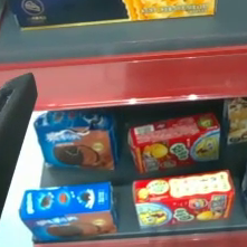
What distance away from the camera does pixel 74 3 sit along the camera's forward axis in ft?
0.88

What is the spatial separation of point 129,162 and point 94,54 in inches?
14.70

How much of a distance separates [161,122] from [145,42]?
1.051 feet

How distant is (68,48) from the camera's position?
27.1cm

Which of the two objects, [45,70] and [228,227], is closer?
[45,70]

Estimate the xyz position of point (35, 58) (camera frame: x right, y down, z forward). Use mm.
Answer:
(-64, -48, 274)

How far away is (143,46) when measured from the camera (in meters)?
0.27

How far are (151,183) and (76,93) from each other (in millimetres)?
299

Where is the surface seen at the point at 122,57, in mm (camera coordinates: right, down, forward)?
(0, -48, 264)

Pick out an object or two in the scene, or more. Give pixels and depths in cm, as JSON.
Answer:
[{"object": "shelf", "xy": [239, 67], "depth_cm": 26.4}]

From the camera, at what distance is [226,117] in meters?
0.58

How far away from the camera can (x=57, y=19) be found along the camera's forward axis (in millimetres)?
279

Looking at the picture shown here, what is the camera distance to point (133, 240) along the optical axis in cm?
56.3

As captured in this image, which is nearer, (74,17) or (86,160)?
(74,17)

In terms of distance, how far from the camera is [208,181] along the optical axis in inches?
20.71

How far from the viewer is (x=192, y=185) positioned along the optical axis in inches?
20.79

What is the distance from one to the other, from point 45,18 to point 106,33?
48 millimetres
